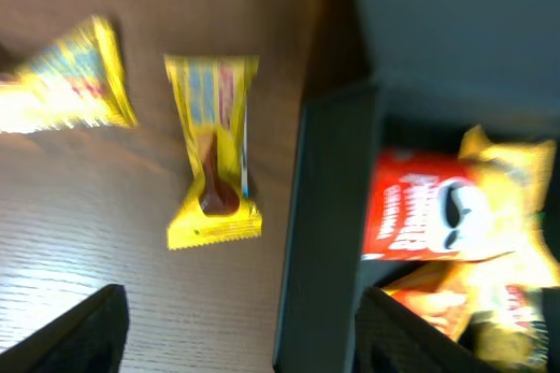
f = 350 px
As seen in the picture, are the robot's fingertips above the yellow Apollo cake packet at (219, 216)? No.
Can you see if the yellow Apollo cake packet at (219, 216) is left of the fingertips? yes
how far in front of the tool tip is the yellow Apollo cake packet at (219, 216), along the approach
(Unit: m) I'd say 0.093 meters.
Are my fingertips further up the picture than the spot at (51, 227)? No.
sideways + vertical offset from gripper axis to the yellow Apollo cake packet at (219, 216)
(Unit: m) Move the gripper 0.010 meters left and 0.031 meters down.
